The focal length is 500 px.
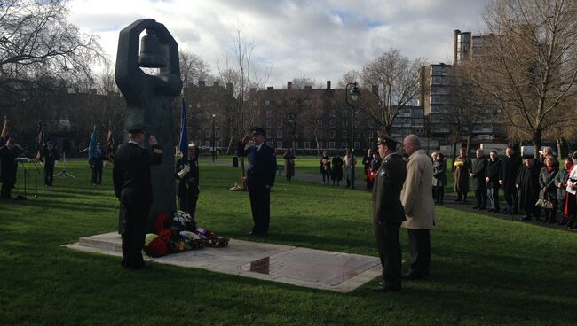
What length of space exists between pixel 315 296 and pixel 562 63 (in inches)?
688

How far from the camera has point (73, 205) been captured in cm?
1477

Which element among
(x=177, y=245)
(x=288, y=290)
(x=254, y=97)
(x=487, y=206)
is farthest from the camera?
(x=254, y=97)

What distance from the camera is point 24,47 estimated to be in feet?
115

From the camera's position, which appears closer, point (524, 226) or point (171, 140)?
point (171, 140)

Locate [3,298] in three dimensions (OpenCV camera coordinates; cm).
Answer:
(-322, 154, 562)

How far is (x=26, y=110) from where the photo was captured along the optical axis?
36.1 m

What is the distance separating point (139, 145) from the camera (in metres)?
7.01

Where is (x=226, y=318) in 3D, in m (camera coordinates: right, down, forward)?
(-0.64, 1.61, 5.14)

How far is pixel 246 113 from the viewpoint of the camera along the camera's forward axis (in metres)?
37.2

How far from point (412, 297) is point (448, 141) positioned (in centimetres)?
7694

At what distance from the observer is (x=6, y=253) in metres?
7.85

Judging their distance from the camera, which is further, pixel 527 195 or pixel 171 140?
pixel 527 195

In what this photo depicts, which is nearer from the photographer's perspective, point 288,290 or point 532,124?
point 288,290

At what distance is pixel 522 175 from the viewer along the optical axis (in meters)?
14.3

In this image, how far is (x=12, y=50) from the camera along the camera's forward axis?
34531 mm

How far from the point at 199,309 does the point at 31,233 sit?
234 inches

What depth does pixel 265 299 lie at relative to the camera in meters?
5.77

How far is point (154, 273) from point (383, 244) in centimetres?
315

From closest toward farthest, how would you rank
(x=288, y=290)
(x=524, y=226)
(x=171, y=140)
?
1. (x=288, y=290)
2. (x=171, y=140)
3. (x=524, y=226)

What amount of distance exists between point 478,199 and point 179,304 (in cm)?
1331

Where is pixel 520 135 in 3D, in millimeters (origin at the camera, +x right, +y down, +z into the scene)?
(15720, -1833, 33625)

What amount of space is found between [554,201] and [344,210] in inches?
221
